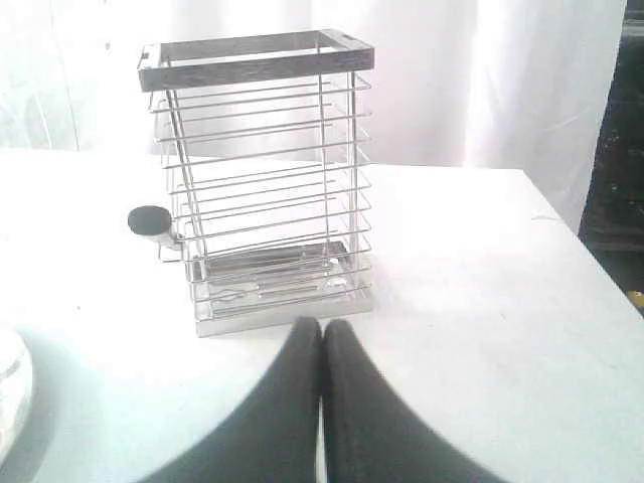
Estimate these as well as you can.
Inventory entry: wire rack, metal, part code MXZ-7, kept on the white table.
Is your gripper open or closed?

Closed

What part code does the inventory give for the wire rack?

The inventory gives the wire rack's part code as MXZ-7.

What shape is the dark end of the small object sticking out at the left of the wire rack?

Round

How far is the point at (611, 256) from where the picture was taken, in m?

About 1.487 meters.

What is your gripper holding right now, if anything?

Nothing

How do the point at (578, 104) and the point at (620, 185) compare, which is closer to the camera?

The point at (578, 104).

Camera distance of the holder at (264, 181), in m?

About 0.658 meters.

